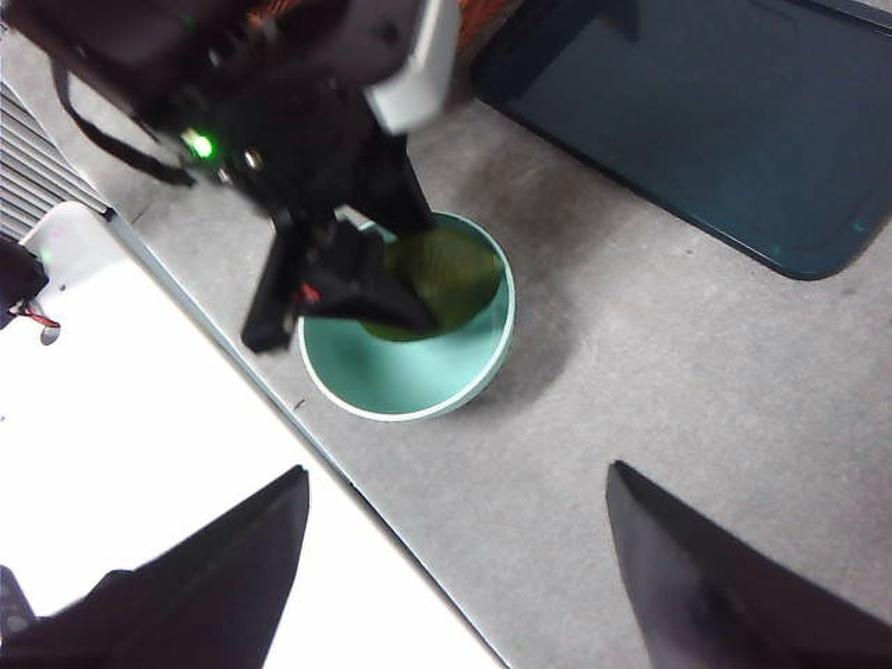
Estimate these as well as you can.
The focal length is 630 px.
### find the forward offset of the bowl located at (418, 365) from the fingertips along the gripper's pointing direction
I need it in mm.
232 millimeters.

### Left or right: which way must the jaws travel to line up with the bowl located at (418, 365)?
Left.

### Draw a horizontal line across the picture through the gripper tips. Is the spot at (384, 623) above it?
No.

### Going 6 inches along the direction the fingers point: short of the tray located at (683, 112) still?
Yes.

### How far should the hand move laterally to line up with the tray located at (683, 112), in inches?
5.4 inches right.

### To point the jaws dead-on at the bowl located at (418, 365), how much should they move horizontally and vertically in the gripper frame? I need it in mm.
23 millimeters left and 79 millimeters down.

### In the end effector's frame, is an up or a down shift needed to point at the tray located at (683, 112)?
Up.

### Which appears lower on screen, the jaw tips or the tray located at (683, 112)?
The jaw tips.

